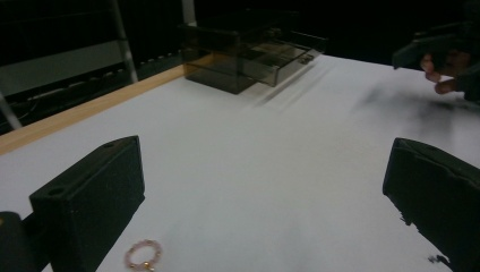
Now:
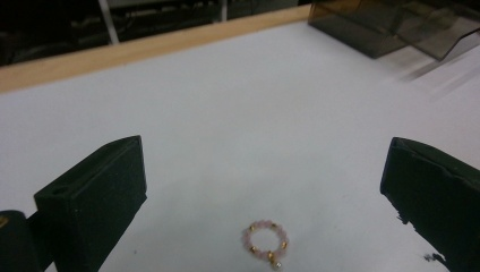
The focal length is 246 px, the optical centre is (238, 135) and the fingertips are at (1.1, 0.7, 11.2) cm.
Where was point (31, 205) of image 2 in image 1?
out of view
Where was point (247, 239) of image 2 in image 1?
[127, 259]
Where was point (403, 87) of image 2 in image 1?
[259, 110]
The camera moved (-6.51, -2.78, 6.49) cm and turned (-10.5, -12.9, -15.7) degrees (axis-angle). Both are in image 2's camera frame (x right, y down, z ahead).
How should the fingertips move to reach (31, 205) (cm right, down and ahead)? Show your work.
In image 1: out of view, so can't triangulate
Depth by eye: about 16.5 cm
Right of the camera: about -14.1 cm
Down from the camera: about 4.8 cm
Offset = (right, down, depth) - fingertips = (-14.1, 4.8, 16.5) - (1.1, 0.7, 11.2) = (-15.2, 4.1, 5.3) cm
Between the fingers? no
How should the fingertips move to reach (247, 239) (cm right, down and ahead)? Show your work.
In image 1: (127, 259)
Lens distortion: small
Without the rotation = (127, 259) rotated by (10.5, 12.9, 15.7) degrees = (173, 178)
Shift in x = 173 - 247 = -74 px
Pixels from centre = 173 - 238 = -65 px
Depth = (focal length * move right - pixels from centre * move ahead) / shift = (246 * (-6.51) - (-65) * 6.49) / (-74) = (-1601.46 - (-421.85)) / (-74) = -1179.61 / (-74) = 15.9 cm
Right of the camera = (x - centre x) * depth / focal length = (247 - 238) * 15.9 / 246 = 0.6 cm
Down from the camera = (y - centre y) * depth / focal length = (239 - 135) * 15.9 / 246 = 6.7 cm
Offset = (right, down, depth) - fingertips = (0.6, 6.7, 15.9) - (1.1, 0.7, 11.2) = (-0.5, 6.0, 4.7) cm
Between the fingers? no
